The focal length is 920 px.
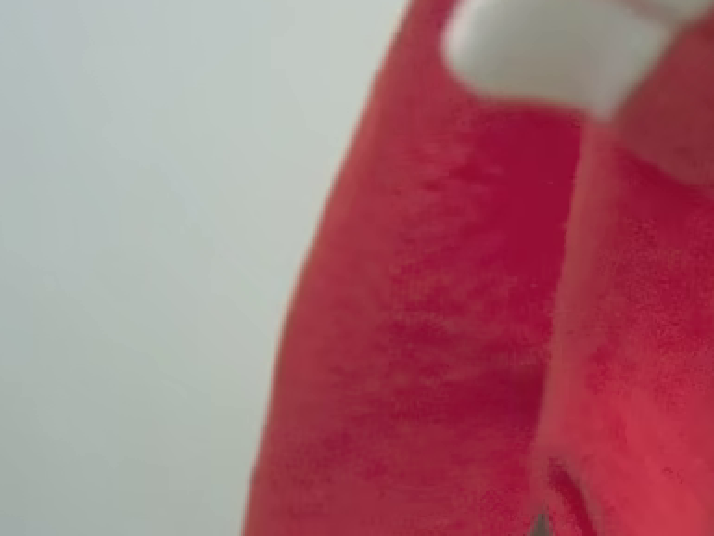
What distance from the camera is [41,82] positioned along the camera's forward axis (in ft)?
1.755

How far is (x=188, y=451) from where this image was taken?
0.644m

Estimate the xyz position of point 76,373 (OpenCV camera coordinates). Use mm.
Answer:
(-155, 63, 589)

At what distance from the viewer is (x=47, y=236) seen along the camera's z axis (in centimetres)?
55.8

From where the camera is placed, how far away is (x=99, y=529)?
62.4cm

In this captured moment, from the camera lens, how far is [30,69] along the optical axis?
0.529 metres

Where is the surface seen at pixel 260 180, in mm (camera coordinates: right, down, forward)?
(-56, -54, 617)

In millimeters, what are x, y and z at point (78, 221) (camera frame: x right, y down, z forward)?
(-146, -24, 565)

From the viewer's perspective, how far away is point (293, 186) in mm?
629

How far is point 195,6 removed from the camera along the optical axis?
22.12 inches

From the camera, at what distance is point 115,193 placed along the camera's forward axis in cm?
57.2

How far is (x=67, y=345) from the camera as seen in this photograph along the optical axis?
583mm
